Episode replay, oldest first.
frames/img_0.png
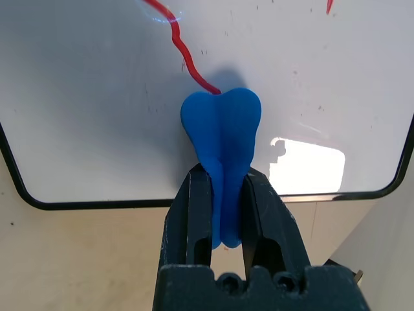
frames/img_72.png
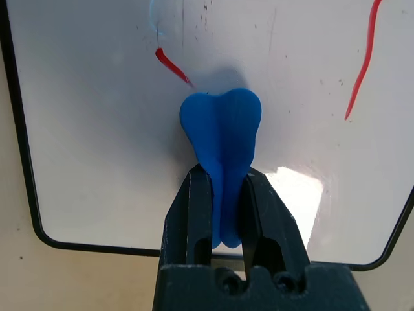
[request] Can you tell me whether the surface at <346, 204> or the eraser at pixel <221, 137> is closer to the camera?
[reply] Closer: the eraser at pixel <221, 137>
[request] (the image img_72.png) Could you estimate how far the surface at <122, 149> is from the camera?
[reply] 0.137 metres from the camera.
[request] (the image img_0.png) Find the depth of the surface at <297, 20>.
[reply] I'd say 0.114 metres.
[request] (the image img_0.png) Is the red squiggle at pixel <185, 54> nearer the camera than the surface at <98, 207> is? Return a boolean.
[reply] True
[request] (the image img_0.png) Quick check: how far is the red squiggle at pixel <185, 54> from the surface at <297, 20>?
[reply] They're about 0.053 metres apart.
